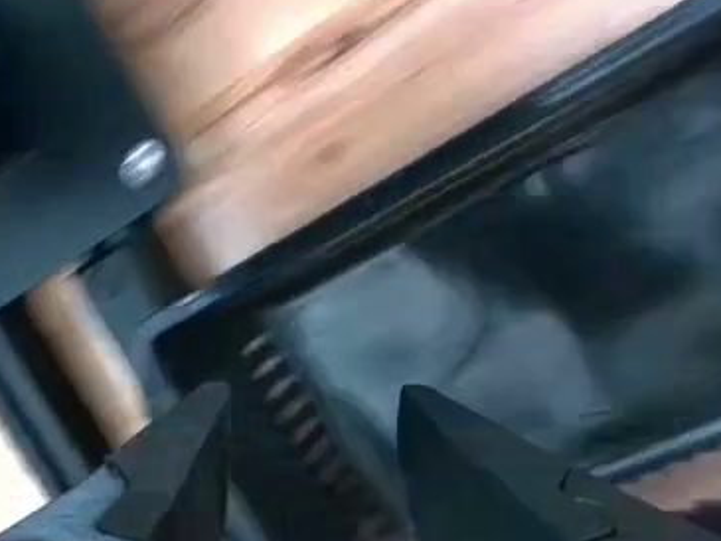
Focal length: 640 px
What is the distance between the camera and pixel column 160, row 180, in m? Approximately 0.175 metres.
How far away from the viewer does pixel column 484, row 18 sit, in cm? I'd say 17.6 centimetres.
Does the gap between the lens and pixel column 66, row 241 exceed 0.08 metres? yes
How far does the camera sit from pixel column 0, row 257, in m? Estimated at 0.183 metres.
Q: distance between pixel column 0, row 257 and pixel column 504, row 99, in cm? Roughly 15.3 centimetres in a straight line.
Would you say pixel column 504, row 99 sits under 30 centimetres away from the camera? yes
